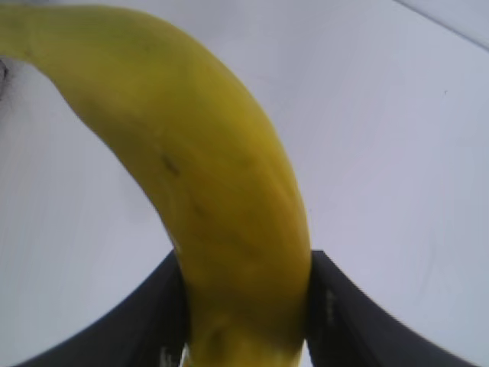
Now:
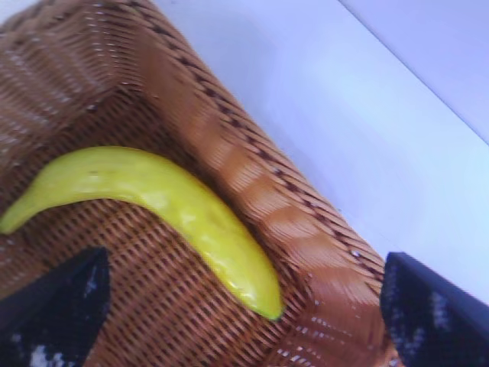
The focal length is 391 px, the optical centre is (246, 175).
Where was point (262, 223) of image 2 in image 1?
out of view
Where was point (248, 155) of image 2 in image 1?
out of view
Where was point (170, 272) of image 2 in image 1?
out of view
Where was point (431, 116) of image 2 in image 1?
out of view
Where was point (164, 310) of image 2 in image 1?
out of view
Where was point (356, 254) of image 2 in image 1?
out of view
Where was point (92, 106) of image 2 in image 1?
out of view
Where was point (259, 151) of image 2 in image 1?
out of view
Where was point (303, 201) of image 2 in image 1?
out of view
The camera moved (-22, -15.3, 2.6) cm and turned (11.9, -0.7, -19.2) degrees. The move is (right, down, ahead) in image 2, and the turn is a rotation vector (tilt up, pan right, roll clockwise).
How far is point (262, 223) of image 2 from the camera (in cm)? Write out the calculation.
Match in image 1: out of view, so can't triangulate
Depth by eye: about 25.1 cm
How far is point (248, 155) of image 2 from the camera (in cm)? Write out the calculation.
Match in image 1: out of view, so can't triangulate
Depth by eye: about 20.7 cm
